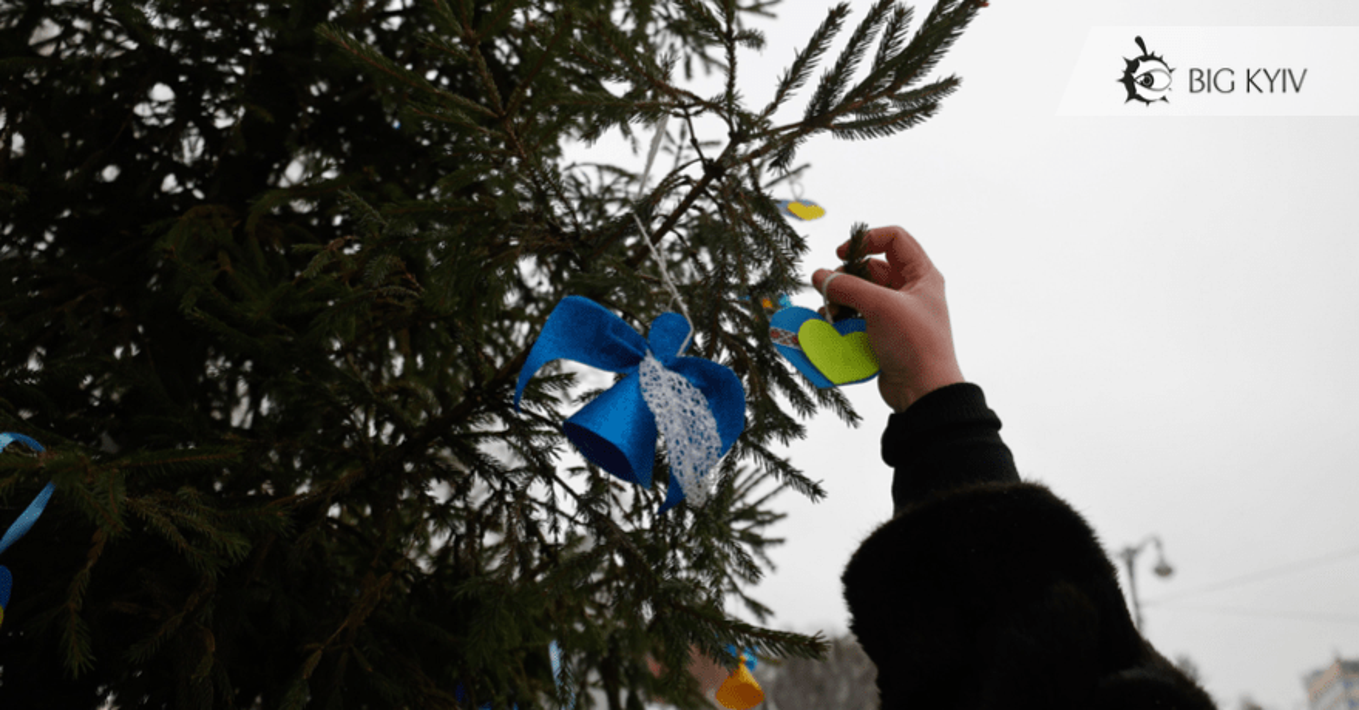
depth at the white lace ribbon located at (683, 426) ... 50.2 centimetres
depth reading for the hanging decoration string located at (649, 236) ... 60.7 centimetres
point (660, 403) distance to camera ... 50.2 centimetres
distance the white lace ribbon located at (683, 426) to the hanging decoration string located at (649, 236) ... 16.1 centimetres
